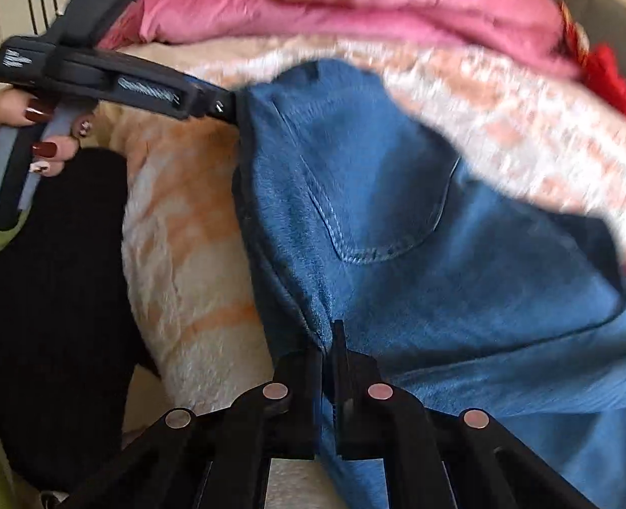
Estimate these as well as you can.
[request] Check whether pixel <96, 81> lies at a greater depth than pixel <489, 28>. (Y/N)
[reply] N
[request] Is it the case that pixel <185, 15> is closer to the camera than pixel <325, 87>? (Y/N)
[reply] N
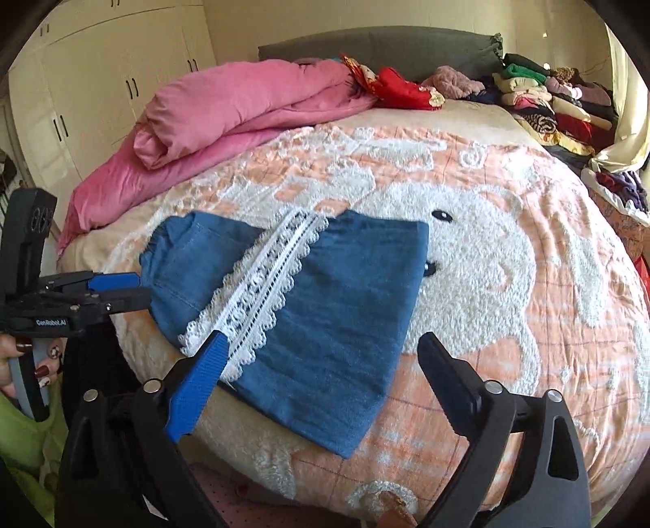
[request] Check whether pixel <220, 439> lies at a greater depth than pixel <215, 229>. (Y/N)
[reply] N
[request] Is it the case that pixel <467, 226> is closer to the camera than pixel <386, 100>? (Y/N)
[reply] Y
